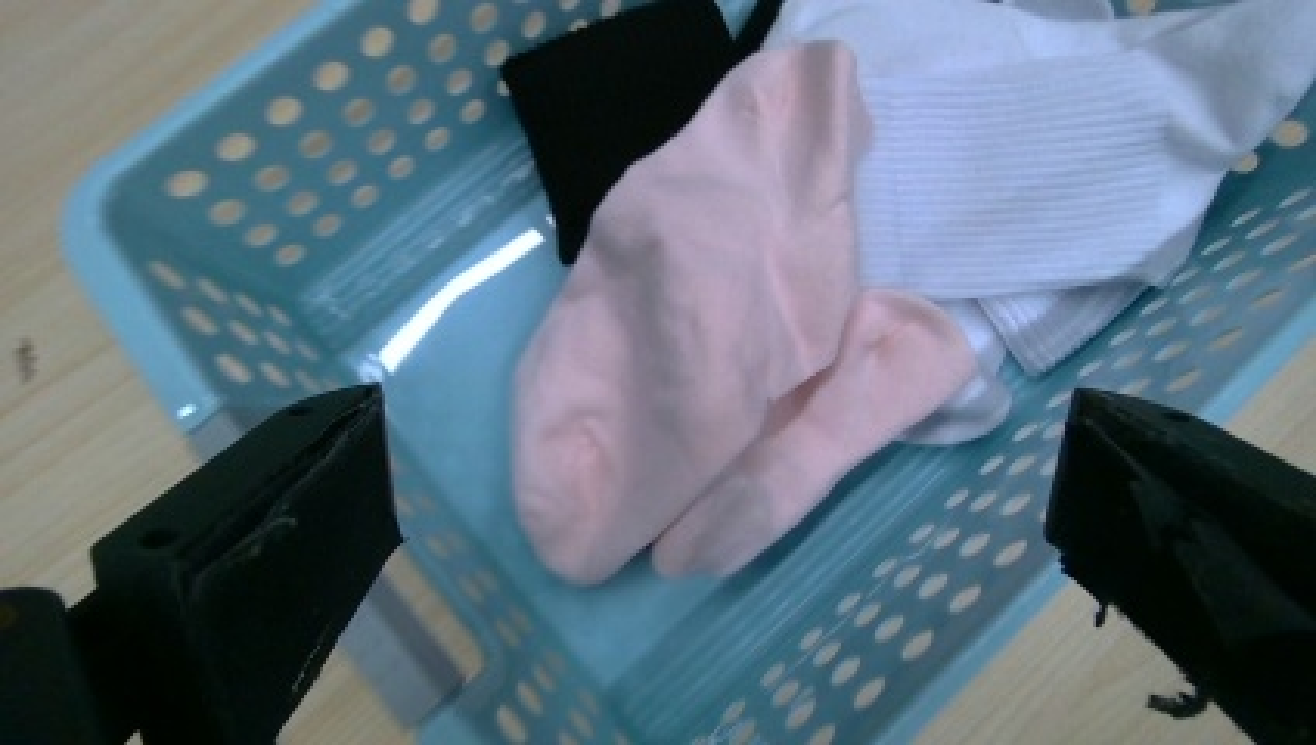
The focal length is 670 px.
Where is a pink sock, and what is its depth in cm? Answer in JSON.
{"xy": [901, 367], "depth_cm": 19.7}
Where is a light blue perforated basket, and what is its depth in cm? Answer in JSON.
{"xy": [308, 234], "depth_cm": 21.2}
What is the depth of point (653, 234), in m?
0.183
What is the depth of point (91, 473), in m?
0.224
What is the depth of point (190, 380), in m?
0.145
